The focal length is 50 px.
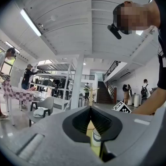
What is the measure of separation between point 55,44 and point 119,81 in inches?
263.12

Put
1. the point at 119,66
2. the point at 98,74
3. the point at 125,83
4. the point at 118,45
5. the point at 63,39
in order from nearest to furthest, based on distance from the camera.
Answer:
1. the point at 118,45
2. the point at 63,39
3. the point at 119,66
4. the point at 125,83
5. the point at 98,74

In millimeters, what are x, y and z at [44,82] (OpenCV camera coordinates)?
(-1543, -8, 1761)

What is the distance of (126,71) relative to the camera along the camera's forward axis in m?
3.27

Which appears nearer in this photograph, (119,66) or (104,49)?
(104,49)

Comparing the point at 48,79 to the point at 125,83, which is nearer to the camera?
the point at 48,79

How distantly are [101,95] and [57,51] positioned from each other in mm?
4782

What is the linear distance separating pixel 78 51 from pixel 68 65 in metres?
1.11

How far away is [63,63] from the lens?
5.486 ft

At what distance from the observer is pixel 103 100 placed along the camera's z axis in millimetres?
3959

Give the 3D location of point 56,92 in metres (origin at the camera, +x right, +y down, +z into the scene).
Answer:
(-1.659, 0.600, 2.900)

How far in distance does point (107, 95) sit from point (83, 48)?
4216 millimetres

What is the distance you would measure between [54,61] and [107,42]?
7.79 meters

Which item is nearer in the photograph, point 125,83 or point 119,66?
point 119,66

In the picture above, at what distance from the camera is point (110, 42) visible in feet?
4.77

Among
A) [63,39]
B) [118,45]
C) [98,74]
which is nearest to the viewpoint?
[118,45]

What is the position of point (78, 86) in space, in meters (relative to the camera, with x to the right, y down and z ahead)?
(-0.148, 0.122, 1.852)

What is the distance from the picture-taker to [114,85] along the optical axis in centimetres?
523.3

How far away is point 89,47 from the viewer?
2.03 m

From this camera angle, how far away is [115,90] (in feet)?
11.51

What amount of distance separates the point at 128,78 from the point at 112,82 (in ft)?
6.91

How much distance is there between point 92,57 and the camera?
225.9 centimetres

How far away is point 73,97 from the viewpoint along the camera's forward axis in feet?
5.77
